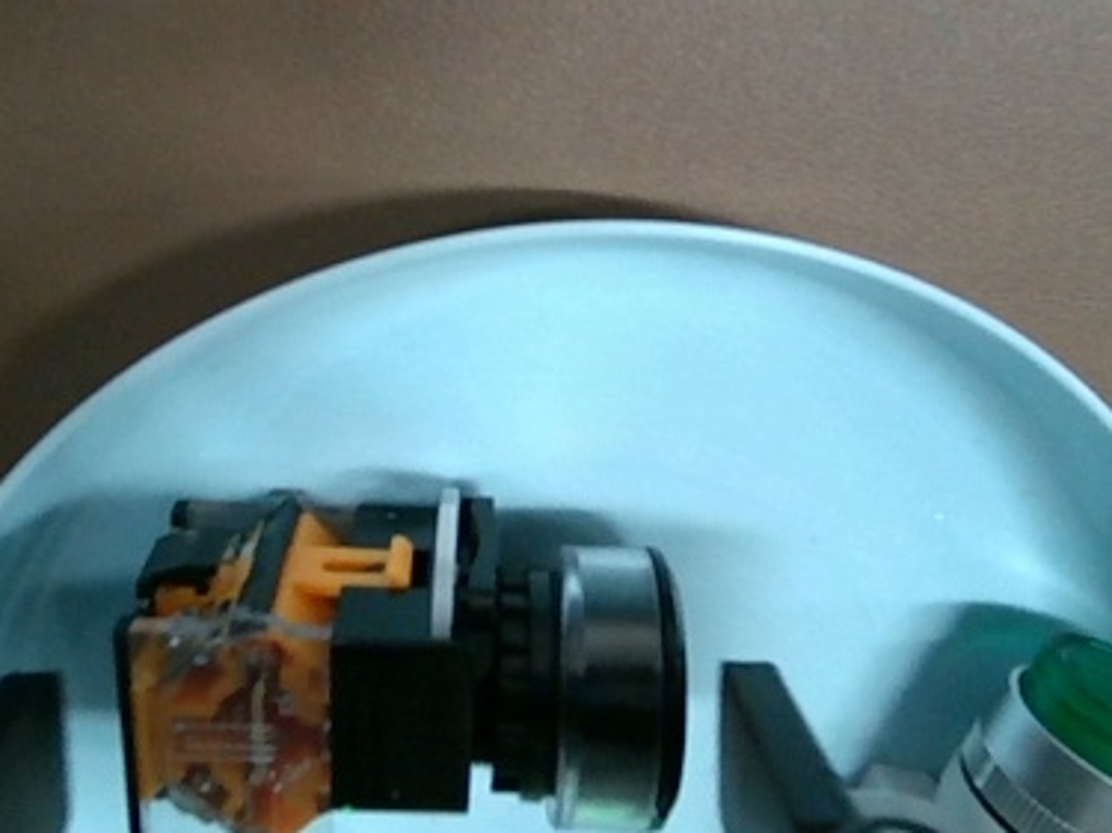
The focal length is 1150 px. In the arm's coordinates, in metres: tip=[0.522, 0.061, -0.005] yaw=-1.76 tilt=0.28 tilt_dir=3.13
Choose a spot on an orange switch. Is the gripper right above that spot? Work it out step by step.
Orange switch: pixel (401, 680)
Spot straight below the gripper: (396, 689)
Gap right in the image ≈ 0.002 m
Gap up in the image ≈ 0.026 m
Image right, in the arm's axes = (cos(yaw), sin(yaw)) = (cos(-1.76), sin(-1.76)) = (-0.188, -0.982)
Image up, in the arm's axes = (-sin(yaw), cos(yaw)) = (0.982, -0.188)
Move = gap right · image right + gap up · image up = 0.002 · (-0.188, -0.982) + 0.026 · (0.982, -0.188) = (0.025, -0.007) m
Goal = tip + move = (0.522, 0.061) + (0.025, -0.007) = (0.547, 0.054) m
Distance to move = √(0.025² + (-0.007)²) = 0.026 m
Lined up (within 0.02 m)? 0.026 ≥ 0.02, so no
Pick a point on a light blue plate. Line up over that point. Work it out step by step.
Light blue plate: pixel (813, 428)
Spot straight below the gripper: (396, 689)
Gap right in the image ≈ 0.057 m
Gap up in the image ≈ 0.042 m
Image right, in the arm's axes = (cos(yaw), sin(yaw)) = (cos(-1.76), sin(-1.76)) = (-0.188, -0.982)
Image up, in the arm's axes = (-sin(yaw), cos(yaw)) = (0.982, -0.188)
Move = gap right · image right + gap up · image up = 0.057 · (-0.188, -0.982) + 0.042 · (0.982, -0.188) = (0.031, -0.064) m
Goal = tip + move = (0.522, 0.061) + (0.031, -0.064) = (0.553, -0.003) m
Distance to move = √(0.031² + (-0.064)²) = 0.071 m
Lined up before the move (within 0.02 m)? 0.071 ≥ 0.02, so no
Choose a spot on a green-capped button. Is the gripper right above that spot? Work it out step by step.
Green-capped button: pixel (1098, 721)
Spot straight below the gripper: (396, 689)
Gap right in the image ≈ 0.094 m
Gap up in the image ≈ 0.004 m
Image right, in the arm's axes = (cos(yaw), sin(yaw)) = (cos(-1.76), sin(-1.76)) = (-0.188, -0.982)
Image up, in the arm's axes = (-sin(yaw), cos(yaw)) = (0.982, -0.188)
Move = gap right · image right + gap up · image up = 0.094 · (-0.188, -0.982) + 0.004 · (0.982, -0.188) = (-0.014, -0.093) m
Goal = tip + move = (0.522, 0.061) + (-0.014, -0.093) = (0.508, -0.032) m
Distance to move = √((-0.014)² + (-0.093)²) = 0.094 m
Lined up (within 0.02 m)? 0.094 ≥ 0.02, so no
